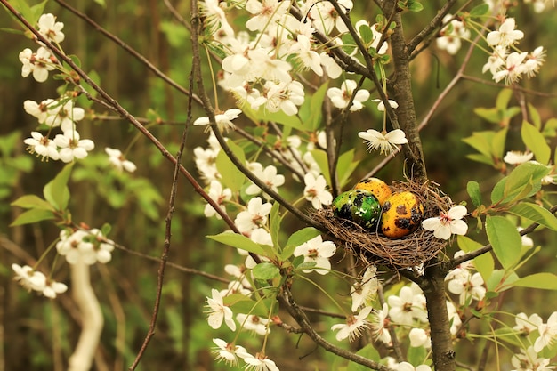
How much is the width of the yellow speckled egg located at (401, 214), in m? roughly 0.025 m
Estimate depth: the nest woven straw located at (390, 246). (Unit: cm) roughly 65.6 cm
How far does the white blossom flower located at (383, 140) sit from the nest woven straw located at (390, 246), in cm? roughly 7.9 cm
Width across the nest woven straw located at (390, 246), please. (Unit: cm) roughly 7.2 cm
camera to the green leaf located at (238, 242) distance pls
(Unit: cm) roughly 59.3 cm
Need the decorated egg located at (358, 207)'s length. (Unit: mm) roughly 31 mm
